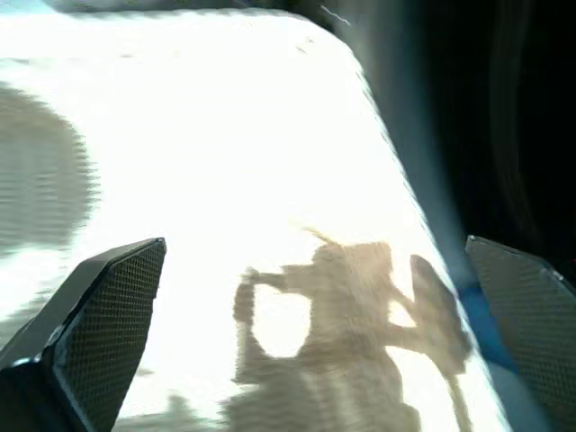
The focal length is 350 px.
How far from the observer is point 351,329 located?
0.631 feet

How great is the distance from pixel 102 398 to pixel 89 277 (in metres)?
0.03

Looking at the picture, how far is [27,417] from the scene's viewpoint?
5.4cm

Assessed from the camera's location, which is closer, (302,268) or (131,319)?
(131,319)

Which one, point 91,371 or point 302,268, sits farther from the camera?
point 302,268

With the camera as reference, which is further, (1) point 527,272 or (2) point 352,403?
(2) point 352,403

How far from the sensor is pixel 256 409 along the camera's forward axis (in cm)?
18.0

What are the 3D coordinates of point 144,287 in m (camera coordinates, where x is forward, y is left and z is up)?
(0.094, 0.038, -0.020)

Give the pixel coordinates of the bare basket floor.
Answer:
(224, 161)

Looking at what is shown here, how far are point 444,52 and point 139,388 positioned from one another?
218 mm

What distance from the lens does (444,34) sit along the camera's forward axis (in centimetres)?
15.5

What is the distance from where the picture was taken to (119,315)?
0.08 meters

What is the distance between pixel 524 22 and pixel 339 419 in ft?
0.67

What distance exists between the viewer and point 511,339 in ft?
0.30

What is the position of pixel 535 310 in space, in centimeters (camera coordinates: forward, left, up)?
(8.4, -6.0, -2.3)

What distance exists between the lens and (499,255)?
0.316 ft

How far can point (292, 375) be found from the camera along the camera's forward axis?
18.6cm

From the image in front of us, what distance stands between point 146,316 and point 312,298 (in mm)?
116
